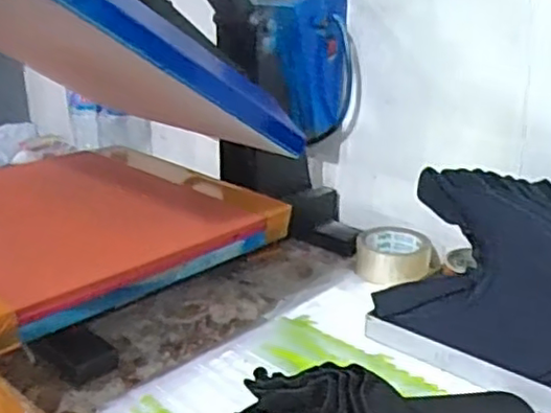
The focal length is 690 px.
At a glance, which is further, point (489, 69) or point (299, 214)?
point (299, 214)

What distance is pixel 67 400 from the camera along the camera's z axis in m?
0.69

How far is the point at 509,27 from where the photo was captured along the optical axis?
2.661 ft

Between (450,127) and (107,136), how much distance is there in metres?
0.70

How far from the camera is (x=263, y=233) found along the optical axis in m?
0.77

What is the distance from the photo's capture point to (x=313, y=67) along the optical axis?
934 millimetres

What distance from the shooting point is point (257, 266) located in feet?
3.24

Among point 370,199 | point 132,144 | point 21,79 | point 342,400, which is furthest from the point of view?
point 21,79

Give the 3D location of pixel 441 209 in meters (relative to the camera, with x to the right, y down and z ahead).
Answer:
(0.188, 0.004, 0.774)

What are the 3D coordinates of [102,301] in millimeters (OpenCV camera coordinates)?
(-162, 90, 651)

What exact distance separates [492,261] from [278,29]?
39.4 cm

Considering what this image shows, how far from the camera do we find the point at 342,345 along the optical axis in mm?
775

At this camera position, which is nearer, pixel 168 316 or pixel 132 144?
pixel 168 316

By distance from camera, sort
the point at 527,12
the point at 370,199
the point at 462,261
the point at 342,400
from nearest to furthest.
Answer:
the point at 342,400
the point at 527,12
the point at 462,261
the point at 370,199

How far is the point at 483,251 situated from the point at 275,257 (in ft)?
1.13

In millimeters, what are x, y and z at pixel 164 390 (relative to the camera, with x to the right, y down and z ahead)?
(-113, 188, 705)

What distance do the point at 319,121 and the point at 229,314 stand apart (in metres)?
0.30

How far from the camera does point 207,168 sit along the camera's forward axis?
1.31 m

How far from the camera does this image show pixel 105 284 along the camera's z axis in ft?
2.08

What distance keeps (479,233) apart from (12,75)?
3.969 ft

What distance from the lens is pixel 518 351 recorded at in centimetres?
69.3

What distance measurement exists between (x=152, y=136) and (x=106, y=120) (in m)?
0.10

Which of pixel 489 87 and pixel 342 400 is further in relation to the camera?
pixel 489 87
